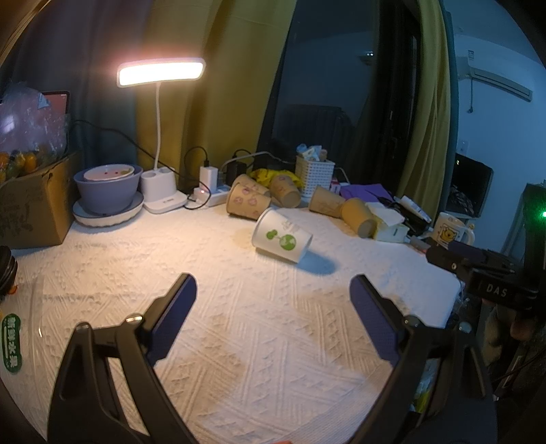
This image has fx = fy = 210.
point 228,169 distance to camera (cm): 54.2
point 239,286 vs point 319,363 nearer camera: point 319,363
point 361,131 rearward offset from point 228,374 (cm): 86.8
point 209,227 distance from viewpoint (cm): 39.8
